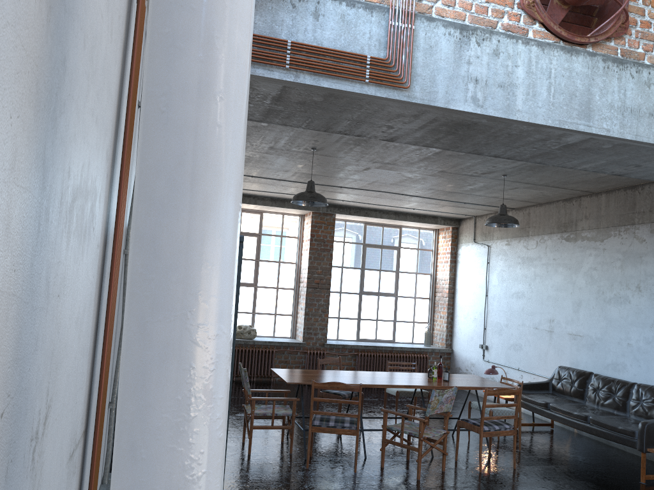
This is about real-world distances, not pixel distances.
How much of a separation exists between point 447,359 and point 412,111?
9.90 metres

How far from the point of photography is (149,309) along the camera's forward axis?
2.39 feet

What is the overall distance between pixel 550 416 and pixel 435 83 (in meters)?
6.11

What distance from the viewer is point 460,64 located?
4238 mm

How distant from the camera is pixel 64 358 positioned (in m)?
1.20

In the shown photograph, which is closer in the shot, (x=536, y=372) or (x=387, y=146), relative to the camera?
(x=387, y=146)

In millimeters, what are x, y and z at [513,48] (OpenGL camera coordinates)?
(1437, 1521, -4373)

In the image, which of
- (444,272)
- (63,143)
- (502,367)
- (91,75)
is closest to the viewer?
(63,143)

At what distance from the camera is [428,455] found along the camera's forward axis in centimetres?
721

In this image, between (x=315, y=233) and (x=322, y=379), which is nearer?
(x=322, y=379)

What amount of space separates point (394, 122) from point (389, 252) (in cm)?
933

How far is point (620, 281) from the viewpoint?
8560 millimetres

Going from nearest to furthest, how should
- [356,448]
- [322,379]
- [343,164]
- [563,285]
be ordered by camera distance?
[356,448], [322,379], [343,164], [563,285]

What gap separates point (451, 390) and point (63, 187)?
609 centimetres

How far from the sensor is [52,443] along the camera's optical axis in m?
1.14

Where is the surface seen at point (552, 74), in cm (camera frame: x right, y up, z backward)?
(177, 134, -446)

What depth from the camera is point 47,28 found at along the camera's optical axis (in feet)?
2.57

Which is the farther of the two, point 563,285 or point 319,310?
point 319,310

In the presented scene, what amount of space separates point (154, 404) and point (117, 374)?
203 centimetres

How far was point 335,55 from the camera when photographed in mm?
3931

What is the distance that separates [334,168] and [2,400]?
8171mm

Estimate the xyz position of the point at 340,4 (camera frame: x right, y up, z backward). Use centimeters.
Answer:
(9, 170, -399)

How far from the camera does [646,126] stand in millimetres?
4694
